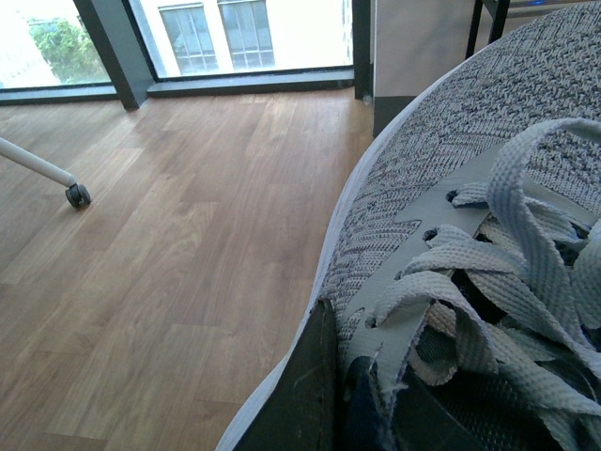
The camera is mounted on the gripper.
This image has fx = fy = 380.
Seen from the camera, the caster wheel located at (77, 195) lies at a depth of 993 mm.
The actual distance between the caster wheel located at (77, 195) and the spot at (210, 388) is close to 687 mm.
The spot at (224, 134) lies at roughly 1184 mm from the camera.
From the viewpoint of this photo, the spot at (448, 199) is 98 mm away.
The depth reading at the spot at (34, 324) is 740 mm.
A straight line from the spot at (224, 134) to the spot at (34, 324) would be 722 mm long.
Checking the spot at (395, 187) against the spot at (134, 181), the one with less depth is the spot at (395, 187).
